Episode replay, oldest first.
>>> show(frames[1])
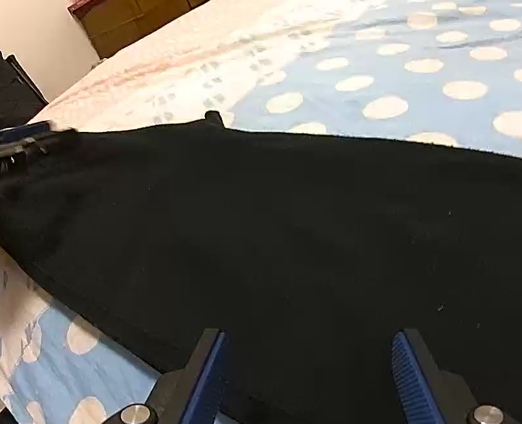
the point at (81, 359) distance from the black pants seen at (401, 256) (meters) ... 0.19
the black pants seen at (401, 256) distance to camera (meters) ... 0.15
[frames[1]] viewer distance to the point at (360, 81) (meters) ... 0.30
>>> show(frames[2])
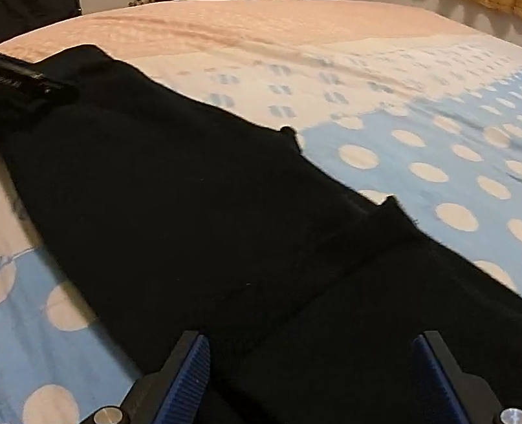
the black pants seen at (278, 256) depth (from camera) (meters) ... 0.19
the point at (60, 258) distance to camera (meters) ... 0.20
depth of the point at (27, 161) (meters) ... 0.25
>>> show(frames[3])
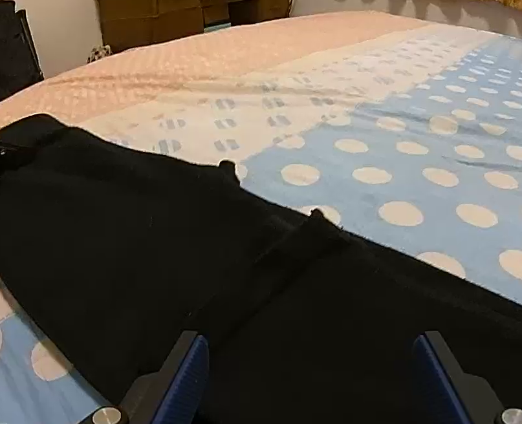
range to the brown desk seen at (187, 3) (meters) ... 1.86
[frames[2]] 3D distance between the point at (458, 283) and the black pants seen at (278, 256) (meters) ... 0.09
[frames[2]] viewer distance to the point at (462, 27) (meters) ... 1.12
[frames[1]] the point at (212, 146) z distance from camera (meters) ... 0.27
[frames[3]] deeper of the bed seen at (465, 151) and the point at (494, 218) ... bed seen at (465, 151)
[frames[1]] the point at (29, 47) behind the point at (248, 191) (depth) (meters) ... 1.61
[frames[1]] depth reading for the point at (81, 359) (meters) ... 0.21
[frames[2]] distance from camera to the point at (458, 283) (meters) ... 0.17
